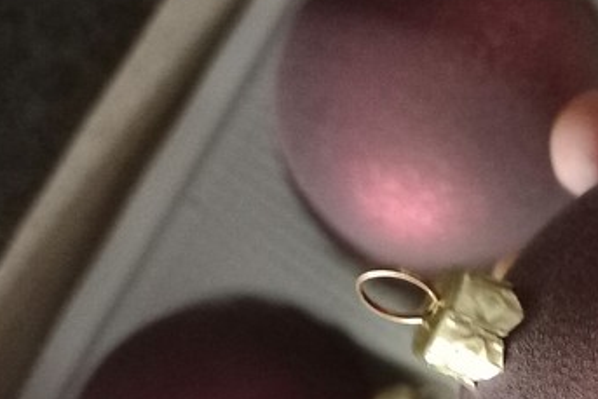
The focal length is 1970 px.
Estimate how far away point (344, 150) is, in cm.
33.5
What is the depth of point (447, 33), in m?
0.329
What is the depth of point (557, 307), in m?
0.253
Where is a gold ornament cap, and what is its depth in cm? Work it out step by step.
Location: (452, 319)
Edges: (358, 277), (502, 342)
Apparent size = √((502 - 358)² + (342 - 277)²) = 158 px
Actual size ≈ 2.0 cm
Distance = focal length × actual size / apparent size = 1970 × 2.0 / 158 = 24.9 cm
